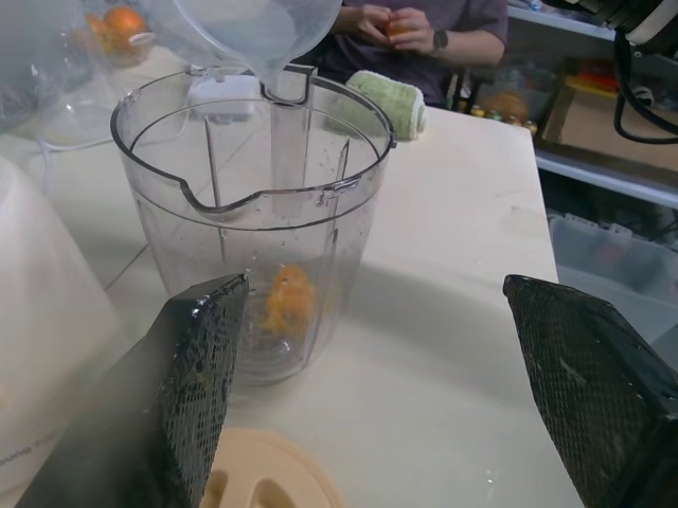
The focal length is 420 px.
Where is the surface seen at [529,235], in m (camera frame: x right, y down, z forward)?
(0.206, -0.018, 0.457)

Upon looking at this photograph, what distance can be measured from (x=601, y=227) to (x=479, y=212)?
0.953 metres

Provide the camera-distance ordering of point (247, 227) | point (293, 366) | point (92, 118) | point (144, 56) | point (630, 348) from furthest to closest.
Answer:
point (144, 56) > point (92, 118) > point (293, 366) > point (247, 227) > point (630, 348)

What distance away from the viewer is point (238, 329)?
96 mm

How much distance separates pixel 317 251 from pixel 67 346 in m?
0.140

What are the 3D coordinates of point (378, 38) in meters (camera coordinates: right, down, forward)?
(0.079, -0.451, 0.878)

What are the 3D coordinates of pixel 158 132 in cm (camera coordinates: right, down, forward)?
(-9.1, -5.9, 20.7)

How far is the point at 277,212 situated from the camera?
0.496 ft

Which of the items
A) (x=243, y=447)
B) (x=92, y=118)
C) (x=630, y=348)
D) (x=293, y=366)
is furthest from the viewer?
(x=92, y=118)

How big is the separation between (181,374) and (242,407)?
0.756 ft

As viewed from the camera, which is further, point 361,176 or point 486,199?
point 486,199

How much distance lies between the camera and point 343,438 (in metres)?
0.265

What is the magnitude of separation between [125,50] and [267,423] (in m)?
0.622

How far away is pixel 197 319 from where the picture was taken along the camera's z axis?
6.9 cm

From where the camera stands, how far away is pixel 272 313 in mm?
213

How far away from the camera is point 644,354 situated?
6.3 centimetres

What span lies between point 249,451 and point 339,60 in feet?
3.089

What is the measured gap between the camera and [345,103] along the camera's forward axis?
229 mm

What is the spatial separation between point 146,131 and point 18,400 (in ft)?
0.465

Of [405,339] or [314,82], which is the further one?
[405,339]

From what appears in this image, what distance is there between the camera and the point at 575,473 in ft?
0.238

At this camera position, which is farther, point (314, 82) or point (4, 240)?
point (314, 82)

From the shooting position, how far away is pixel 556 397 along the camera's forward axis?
7.8 cm
